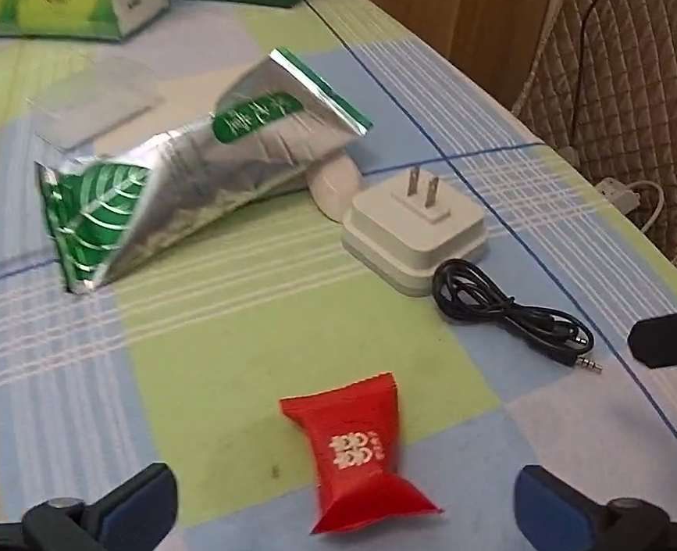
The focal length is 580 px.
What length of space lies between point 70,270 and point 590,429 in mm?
268

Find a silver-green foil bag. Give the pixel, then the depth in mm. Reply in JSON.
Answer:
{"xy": [195, 181], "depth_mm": 300}

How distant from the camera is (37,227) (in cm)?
31.6

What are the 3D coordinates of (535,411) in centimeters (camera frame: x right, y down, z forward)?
(8.9, 6.1, 24.9)

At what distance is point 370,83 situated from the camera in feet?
1.46

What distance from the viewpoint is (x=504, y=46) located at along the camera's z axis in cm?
94.2

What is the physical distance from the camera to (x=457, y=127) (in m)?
0.41

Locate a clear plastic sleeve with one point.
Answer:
(94, 99)

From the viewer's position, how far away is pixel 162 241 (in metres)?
0.30

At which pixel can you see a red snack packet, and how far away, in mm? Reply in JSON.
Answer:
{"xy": [359, 455], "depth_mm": 203}

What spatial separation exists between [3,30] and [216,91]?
291 millimetres

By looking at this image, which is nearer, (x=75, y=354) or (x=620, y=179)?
(x=75, y=354)

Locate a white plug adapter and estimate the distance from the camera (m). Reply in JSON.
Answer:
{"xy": [415, 228], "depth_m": 0.289}

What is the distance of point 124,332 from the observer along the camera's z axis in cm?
26.8

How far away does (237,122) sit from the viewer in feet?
1.00

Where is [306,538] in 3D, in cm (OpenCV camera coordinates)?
(-1.2, 9.9, 20.4)

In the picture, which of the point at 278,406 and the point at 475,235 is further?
the point at 475,235

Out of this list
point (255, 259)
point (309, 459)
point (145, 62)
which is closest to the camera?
point (309, 459)

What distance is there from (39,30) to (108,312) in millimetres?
385

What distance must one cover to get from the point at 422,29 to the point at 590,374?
72.8cm

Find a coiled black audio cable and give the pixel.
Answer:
[504, 314]

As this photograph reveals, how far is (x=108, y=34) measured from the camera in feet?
1.56
